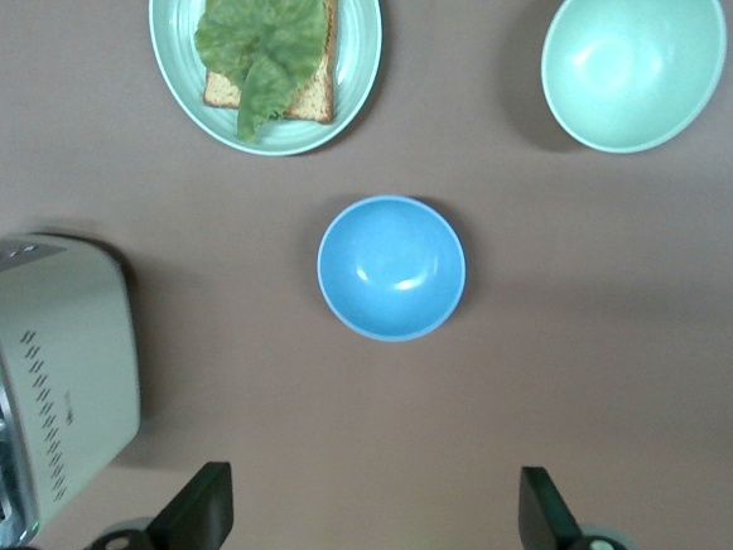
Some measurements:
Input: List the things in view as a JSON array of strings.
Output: ["toaster", "blue bowl", "mint green bowl", "mint green plate", "slice of bread", "lettuce leaf", "gripper fingers"]
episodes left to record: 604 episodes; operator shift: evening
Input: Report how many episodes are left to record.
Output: There are 604 episodes left to record.
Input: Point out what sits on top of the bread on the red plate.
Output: Lettuce, but the plate is mint green.
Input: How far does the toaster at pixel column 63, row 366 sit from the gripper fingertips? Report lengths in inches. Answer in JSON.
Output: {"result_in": 15.5}
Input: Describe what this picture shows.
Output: A gripper's two dark fingers reach over a greyish-brown surface holding a toaster, two empty bowls, and a plate with bread and lettuce.
